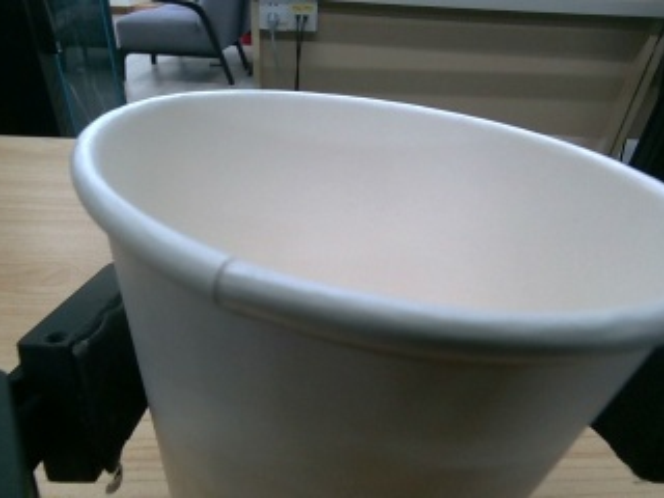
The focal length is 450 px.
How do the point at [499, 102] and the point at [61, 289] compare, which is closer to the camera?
The point at [61, 289].
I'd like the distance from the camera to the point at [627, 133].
Approx. 1.49 meters.
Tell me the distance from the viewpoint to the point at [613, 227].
Approx. 0.08 meters.
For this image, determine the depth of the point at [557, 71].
Approx. 1.40 meters.
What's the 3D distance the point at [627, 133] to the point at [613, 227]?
Approx. 1.72 meters.
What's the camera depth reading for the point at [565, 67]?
Approx. 1.39 meters.
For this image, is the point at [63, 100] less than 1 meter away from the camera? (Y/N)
N.
